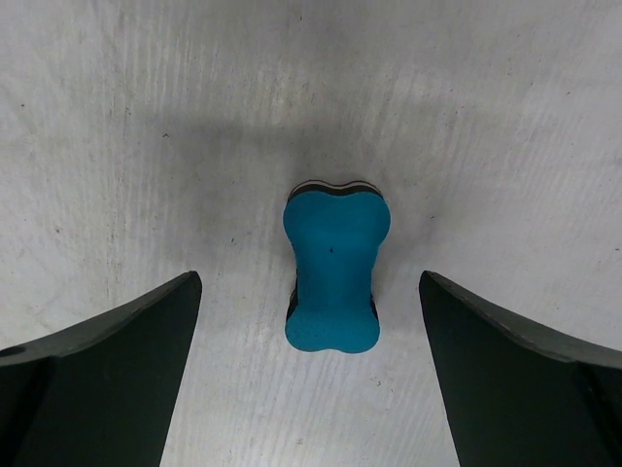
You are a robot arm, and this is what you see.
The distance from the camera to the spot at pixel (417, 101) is 14 cm.
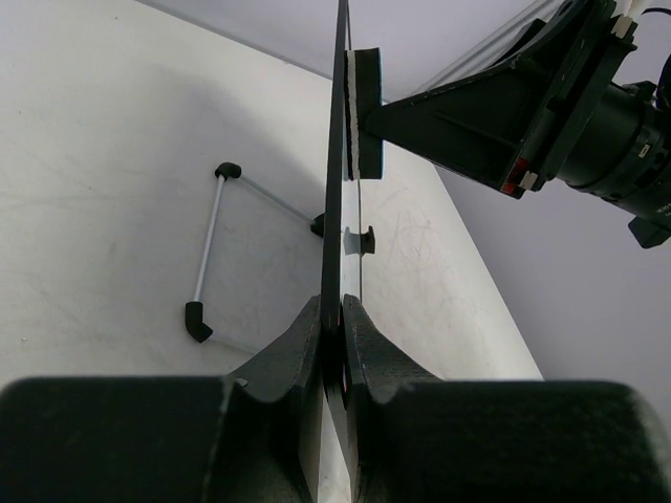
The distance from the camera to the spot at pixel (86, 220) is 23 cm.
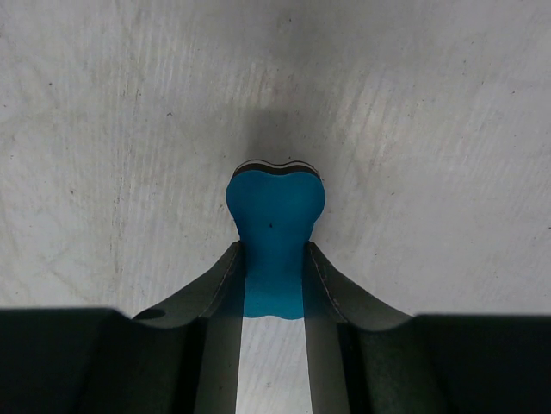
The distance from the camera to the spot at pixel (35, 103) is 16 cm.
